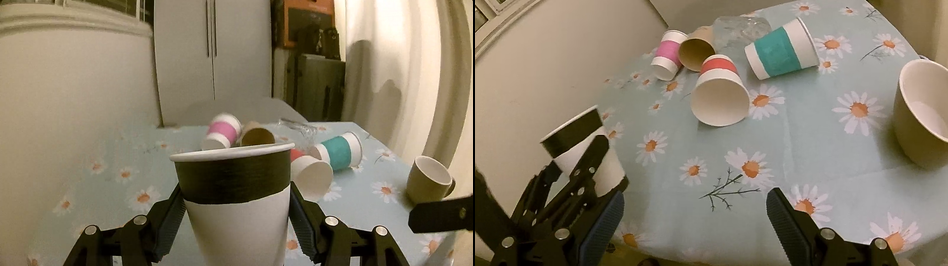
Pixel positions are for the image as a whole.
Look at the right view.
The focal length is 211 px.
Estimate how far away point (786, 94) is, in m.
0.25
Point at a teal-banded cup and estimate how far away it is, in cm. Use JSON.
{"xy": [781, 50], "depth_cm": 23.0}
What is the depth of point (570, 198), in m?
0.14
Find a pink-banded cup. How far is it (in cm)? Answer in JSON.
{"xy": [668, 55], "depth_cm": 38.5}
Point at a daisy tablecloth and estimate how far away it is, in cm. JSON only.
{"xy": [799, 149], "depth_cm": 20.6}
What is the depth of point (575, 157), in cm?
17.0
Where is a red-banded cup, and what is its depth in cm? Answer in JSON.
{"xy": [719, 95], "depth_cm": 24.5}
